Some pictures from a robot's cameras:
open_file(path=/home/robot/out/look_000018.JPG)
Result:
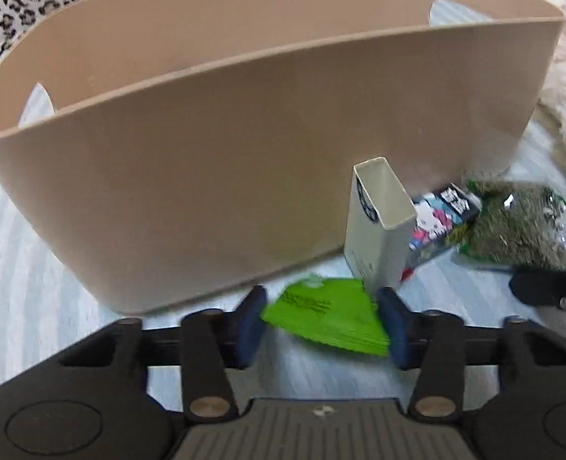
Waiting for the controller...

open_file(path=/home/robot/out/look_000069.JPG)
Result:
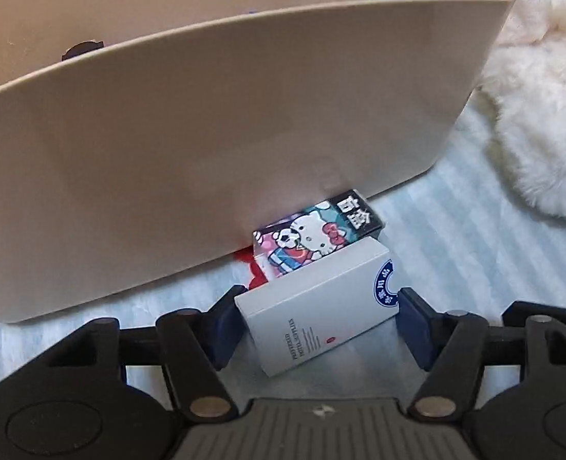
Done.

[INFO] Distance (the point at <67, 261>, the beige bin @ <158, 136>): 6 centimeters
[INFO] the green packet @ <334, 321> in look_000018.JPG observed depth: 13 centimeters
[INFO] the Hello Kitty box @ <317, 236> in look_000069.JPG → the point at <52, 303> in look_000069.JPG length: 12 centimeters
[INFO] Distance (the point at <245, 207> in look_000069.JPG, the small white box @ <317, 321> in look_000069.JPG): 5 centimeters
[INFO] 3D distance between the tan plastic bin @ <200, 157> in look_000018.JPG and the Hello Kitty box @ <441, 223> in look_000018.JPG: 12 centimeters
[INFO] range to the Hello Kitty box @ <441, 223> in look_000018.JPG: 17 centimeters
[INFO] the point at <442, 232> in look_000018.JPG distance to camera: 17 centimeters
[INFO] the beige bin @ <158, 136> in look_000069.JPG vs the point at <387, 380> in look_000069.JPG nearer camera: The beige bin @ <158, 136> in look_000069.JPG
